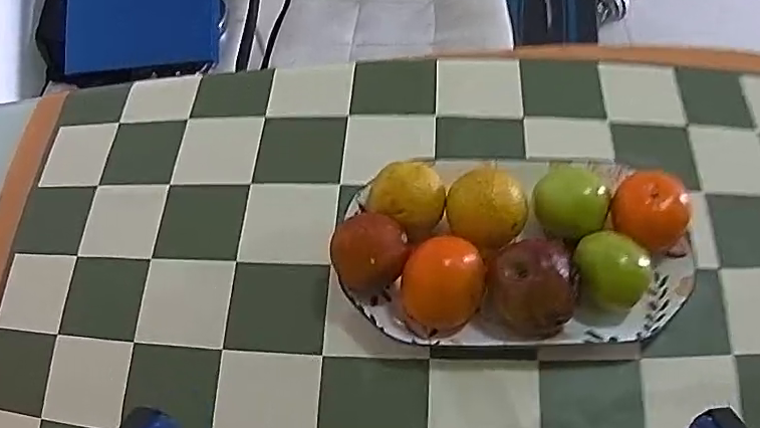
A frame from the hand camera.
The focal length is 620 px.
Q1. Sweeping your eyes across from the right edge, would the dark red apple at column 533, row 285 be seen before or after the midpoint?
A1. before

Q2. If I push the dark red apple from its left side, will it move away from the centre or toward the centre of the photo?
A2. away from the centre

